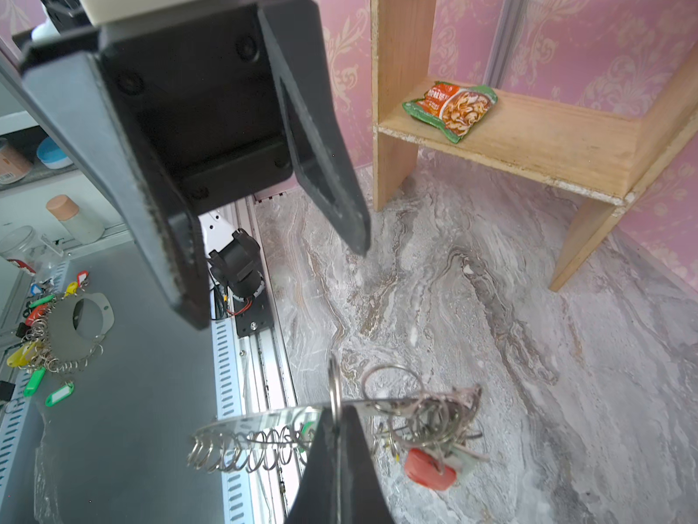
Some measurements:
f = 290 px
**Question:** Could you tell me how far apart the spot at pixel (x=171, y=27) and the spot at pixel (x=107, y=427) really are? Roughly is fine. Answer in a sentence.
**Answer:** The spot at pixel (x=171, y=27) and the spot at pixel (x=107, y=427) sit about 0.63 m from each other.

**Question:** What distance separates the spot at pixel (x=328, y=412) from the camera? Roughly is fine. Answer in a sentence.
**Answer:** The image puts the spot at pixel (x=328, y=412) at a depth of 0.09 m.

**Question:** whether the spot at pixel (x=171, y=27) is farther from the viewer than the spot at pixel (x=107, y=427)
(yes/no)
**Answer:** no

**Question:** Looking at this photo, what's the depth of the spot at pixel (x=442, y=128)? Roughly is fine. Answer in a sentence.
**Answer:** The z-distance from the camera to the spot at pixel (x=442, y=128) is 0.50 m.

